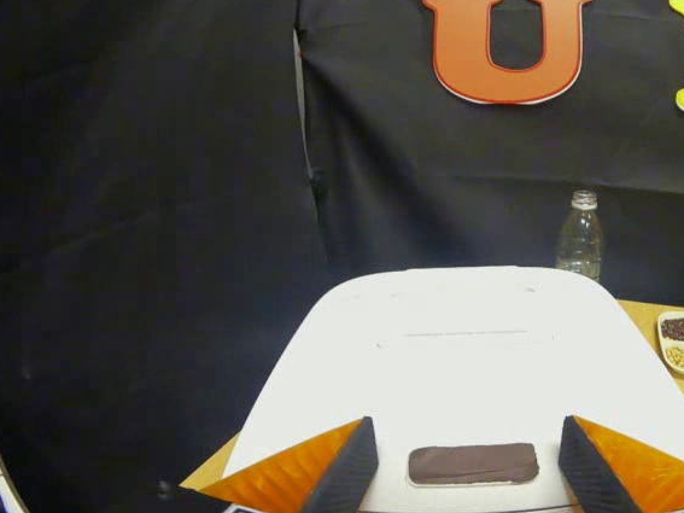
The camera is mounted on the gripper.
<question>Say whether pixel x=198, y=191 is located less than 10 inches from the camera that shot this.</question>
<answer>nope</answer>
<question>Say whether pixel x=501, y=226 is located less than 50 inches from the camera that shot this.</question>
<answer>yep</answer>
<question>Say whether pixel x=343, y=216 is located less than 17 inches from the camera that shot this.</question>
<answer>nope</answer>
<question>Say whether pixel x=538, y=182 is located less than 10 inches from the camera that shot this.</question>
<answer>nope</answer>
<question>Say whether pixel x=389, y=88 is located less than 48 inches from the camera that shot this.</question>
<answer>yep</answer>
